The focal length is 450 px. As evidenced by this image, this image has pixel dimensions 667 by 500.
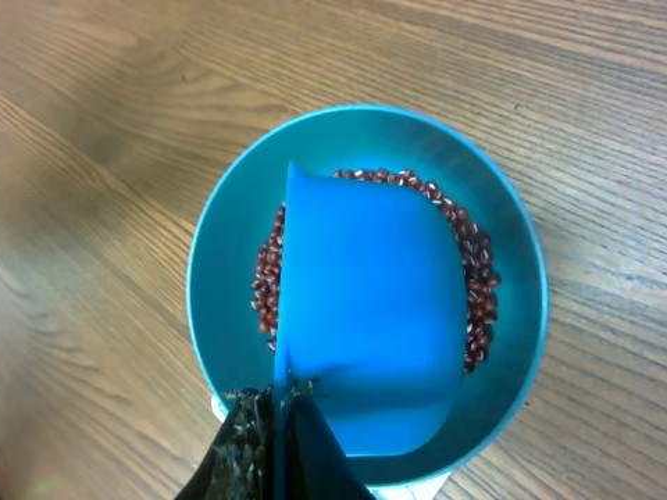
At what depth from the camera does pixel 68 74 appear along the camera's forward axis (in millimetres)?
437

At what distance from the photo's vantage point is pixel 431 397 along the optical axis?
107mm

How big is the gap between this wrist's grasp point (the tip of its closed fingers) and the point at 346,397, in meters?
0.014

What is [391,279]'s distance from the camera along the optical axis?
104 millimetres

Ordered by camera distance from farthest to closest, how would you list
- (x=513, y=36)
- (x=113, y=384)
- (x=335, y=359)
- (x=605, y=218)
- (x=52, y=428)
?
(x=52, y=428)
(x=113, y=384)
(x=513, y=36)
(x=605, y=218)
(x=335, y=359)

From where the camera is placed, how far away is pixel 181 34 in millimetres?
378

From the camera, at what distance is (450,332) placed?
108 mm

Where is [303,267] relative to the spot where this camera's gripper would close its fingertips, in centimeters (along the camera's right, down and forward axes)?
(0.3, -3.0, 0.7)

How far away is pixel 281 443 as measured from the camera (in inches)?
2.97

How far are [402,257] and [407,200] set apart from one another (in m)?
0.022

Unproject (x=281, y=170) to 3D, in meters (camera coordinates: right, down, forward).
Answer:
(-0.028, -0.043, 0.241)

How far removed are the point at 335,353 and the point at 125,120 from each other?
386 mm

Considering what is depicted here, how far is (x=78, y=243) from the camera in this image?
1.362 feet

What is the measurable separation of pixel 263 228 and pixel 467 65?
0.528 ft

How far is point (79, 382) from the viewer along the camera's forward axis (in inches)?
15.87

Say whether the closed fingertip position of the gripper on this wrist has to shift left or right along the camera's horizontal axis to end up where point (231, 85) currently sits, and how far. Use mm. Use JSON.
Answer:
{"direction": "left", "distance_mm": 72}

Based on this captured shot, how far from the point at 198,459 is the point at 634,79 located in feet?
1.245

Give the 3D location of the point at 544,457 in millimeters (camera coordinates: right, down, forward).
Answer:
(114, 113, 258)

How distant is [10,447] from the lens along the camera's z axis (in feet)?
1.441

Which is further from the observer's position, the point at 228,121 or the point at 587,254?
the point at 228,121

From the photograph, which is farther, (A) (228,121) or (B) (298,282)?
(A) (228,121)

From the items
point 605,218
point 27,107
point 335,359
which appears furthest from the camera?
point 27,107

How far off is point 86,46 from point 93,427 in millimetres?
372

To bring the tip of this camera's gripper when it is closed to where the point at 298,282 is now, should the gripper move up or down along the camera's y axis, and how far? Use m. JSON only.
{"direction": "up", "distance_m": 0.027}

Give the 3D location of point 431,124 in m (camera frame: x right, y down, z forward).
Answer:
(0.039, -0.050, 0.184)

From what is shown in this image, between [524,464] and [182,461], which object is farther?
[182,461]

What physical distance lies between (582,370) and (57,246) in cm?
45.1
